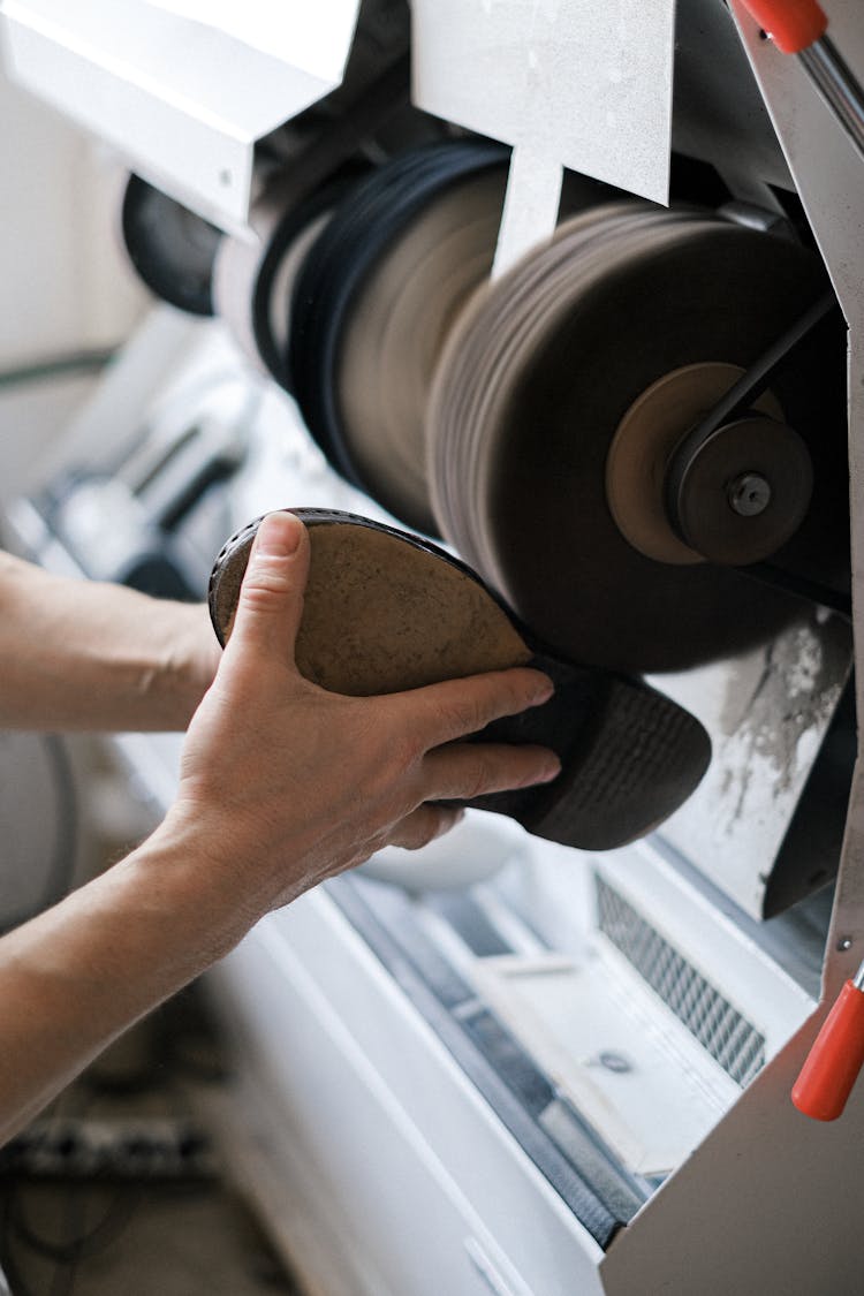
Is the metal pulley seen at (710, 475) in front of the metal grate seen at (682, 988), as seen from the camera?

yes

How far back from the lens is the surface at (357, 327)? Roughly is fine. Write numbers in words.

one thousand two hundred twenty-three millimetres

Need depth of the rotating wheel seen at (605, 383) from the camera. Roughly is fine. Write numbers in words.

nine hundred seventy millimetres

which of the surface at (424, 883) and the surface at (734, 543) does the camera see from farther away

the surface at (424, 883)

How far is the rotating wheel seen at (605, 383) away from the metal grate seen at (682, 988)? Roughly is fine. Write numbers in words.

four hundred eight millimetres

